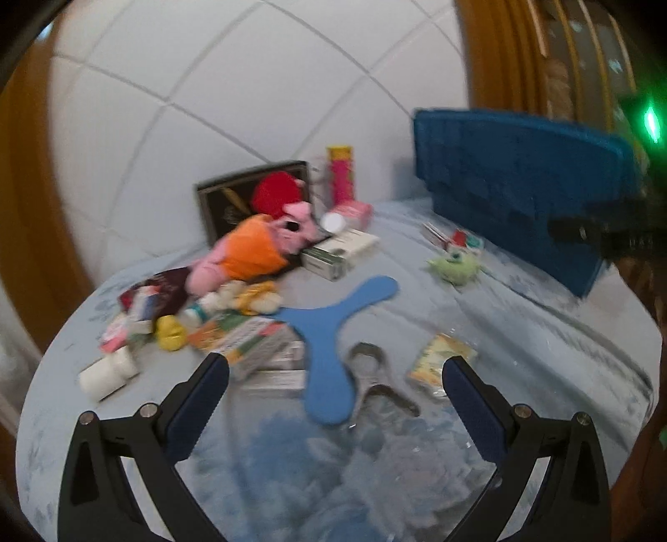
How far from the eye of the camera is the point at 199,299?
376 mm

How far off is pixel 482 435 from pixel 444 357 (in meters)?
0.210

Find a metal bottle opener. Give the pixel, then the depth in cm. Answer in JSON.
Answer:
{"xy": [373, 377], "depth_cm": 26.6}

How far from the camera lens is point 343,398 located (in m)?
0.245

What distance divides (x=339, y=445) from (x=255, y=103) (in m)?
0.760

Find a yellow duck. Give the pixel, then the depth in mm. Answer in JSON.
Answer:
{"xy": [169, 332], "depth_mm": 311}

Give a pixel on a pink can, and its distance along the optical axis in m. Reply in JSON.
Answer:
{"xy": [342, 175], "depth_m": 0.632}

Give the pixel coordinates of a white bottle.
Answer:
(108,373)

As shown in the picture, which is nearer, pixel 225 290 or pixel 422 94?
pixel 225 290

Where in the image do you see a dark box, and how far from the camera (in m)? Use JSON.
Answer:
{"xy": [225, 200], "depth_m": 0.520}

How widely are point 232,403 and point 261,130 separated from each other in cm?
66.2

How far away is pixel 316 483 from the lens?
17.5 cm

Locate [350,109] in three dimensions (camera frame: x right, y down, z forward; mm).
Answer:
(56, -518, 642)

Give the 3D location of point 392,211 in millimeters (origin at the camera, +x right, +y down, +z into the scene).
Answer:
(179, -208, 724)

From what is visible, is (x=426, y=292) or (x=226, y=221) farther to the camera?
(x=226, y=221)

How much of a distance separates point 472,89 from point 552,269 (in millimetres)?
776

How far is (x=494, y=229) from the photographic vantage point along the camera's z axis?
47.7cm

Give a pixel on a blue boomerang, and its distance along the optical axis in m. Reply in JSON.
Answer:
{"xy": [329, 329], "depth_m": 0.332}

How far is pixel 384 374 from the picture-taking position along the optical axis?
0.273m

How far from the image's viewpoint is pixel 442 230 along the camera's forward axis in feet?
1.915

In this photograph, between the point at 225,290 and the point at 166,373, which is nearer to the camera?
the point at 166,373

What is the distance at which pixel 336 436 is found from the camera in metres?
0.217

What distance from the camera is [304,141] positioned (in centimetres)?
65.5
